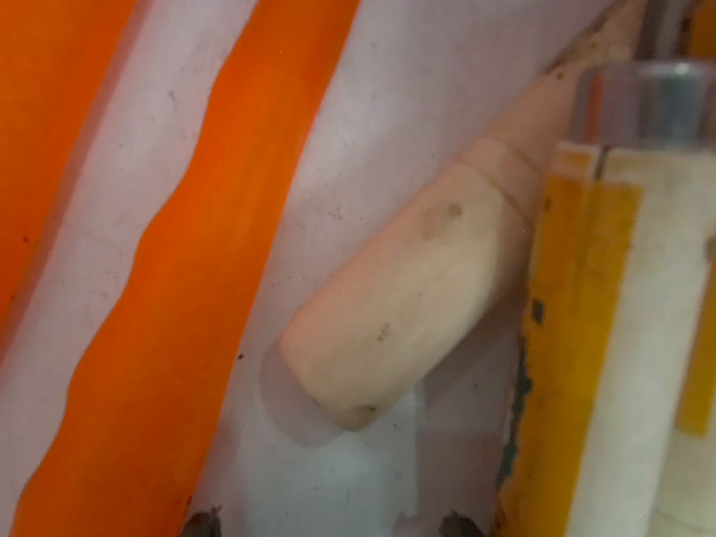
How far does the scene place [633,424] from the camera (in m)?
0.066

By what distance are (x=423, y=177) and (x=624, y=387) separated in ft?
0.164

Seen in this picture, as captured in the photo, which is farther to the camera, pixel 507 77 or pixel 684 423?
pixel 507 77

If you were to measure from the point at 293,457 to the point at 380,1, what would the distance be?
0.088m

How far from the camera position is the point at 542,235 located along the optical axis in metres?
0.072

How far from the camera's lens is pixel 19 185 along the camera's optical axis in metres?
0.076

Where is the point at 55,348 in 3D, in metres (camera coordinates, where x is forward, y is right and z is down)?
(0.092, -0.061, 0.015)

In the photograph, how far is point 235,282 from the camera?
0.277 ft

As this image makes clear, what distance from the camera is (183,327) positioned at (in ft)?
0.269

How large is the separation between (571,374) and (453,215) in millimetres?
28

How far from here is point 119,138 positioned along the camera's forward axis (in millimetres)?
88

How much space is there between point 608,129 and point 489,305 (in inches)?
1.25

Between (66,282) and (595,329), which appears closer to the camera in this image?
(595,329)

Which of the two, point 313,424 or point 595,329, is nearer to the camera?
point 595,329

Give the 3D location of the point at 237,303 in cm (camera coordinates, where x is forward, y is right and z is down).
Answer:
(8.6, -2.2, 0.6)

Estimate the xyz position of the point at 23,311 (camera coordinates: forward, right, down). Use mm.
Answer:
(90, -66, 8)

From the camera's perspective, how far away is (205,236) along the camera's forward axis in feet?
0.266

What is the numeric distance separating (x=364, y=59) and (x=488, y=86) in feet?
0.082

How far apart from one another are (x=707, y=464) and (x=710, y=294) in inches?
0.90

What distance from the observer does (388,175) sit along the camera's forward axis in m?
0.097

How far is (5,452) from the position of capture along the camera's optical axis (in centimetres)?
9.4
